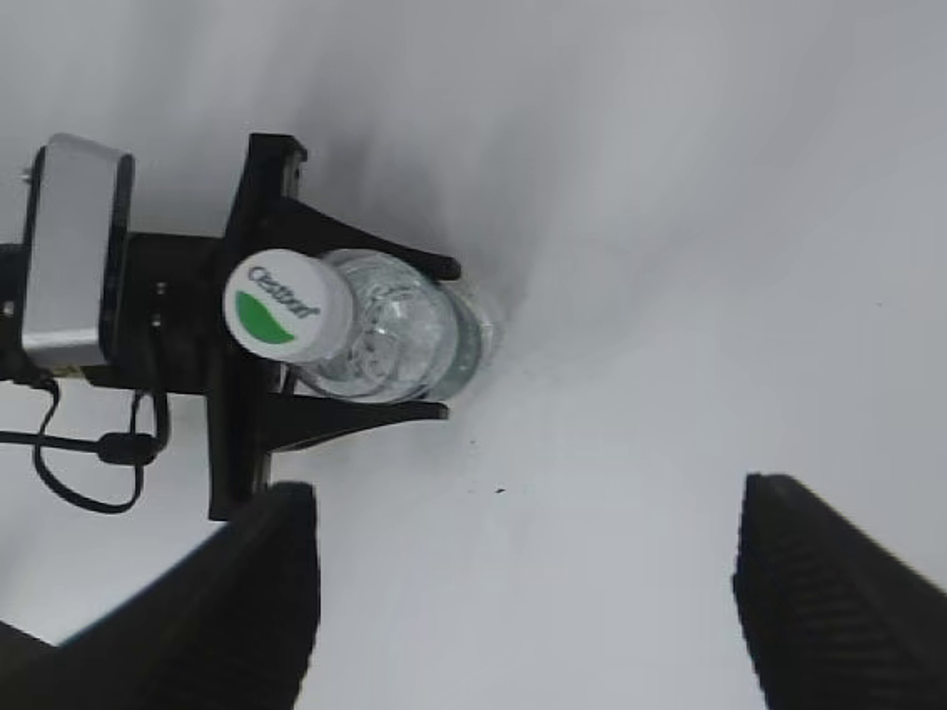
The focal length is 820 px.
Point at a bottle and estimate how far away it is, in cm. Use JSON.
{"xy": [318, 321], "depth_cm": 24.4}
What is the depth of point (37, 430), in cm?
44.5
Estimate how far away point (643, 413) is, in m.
0.393
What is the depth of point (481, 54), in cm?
40.9
